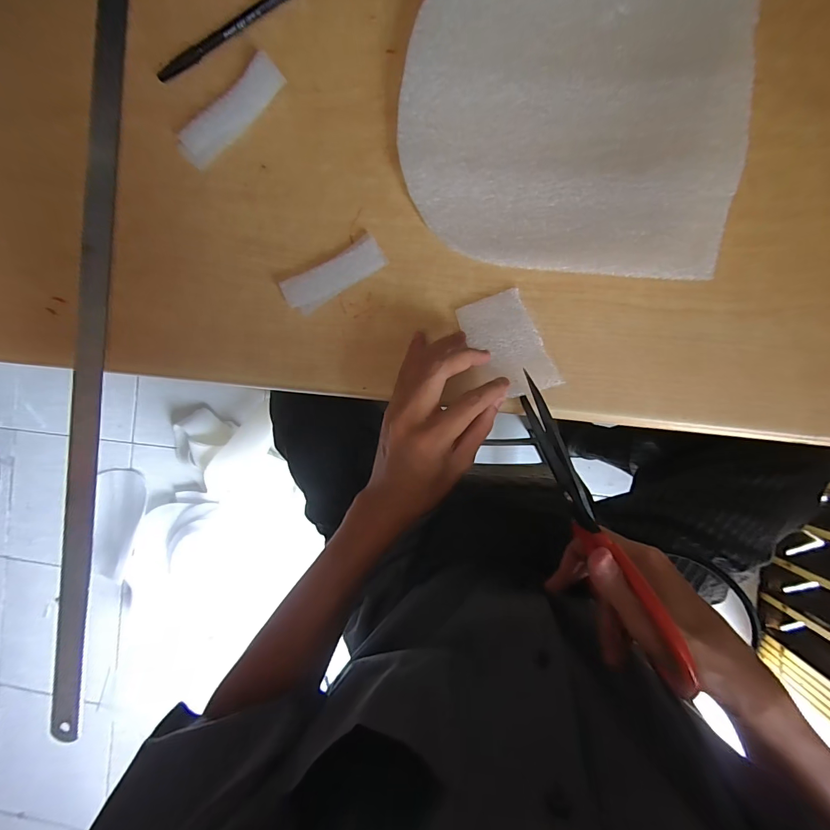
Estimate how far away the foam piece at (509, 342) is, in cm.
30.9
